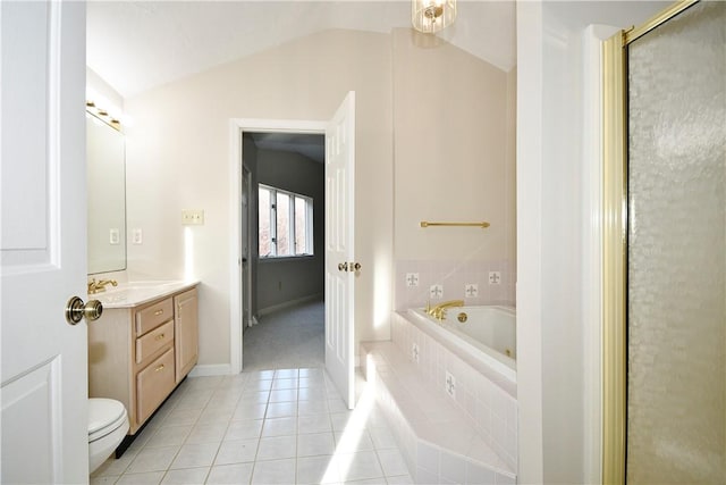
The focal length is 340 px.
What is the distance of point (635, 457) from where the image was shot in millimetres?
1041

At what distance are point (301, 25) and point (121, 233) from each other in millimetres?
2100

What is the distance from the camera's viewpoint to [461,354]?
175 cm

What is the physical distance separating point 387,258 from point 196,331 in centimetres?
161

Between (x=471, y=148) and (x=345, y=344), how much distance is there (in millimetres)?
1934

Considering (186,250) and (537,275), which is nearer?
(537,275)

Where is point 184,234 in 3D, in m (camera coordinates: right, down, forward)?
(-1.41, -0.06, 2.72)

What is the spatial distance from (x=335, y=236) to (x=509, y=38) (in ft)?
6.94

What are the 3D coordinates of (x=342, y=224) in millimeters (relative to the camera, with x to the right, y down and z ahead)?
(-142, -122, 2324)

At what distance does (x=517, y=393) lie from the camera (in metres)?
1.20

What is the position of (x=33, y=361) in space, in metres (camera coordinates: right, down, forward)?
(-0.60, 0.22, 0.63)

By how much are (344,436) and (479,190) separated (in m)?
2.15

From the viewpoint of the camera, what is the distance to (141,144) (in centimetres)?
267

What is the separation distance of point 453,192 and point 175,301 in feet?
7.43

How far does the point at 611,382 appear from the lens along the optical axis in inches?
41.2

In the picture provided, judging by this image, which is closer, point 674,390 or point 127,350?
point 674,390

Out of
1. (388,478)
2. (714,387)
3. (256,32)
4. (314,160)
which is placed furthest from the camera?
(314,160)

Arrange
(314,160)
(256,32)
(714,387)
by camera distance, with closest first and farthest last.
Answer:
1. (714,387)
2. (256,32)
3. (314,160)

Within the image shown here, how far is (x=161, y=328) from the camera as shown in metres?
2.08

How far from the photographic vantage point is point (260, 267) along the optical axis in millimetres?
4988

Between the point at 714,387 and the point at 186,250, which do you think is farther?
the point at 186,250

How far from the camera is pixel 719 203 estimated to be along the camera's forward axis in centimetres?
92

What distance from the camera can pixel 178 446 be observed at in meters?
1.80
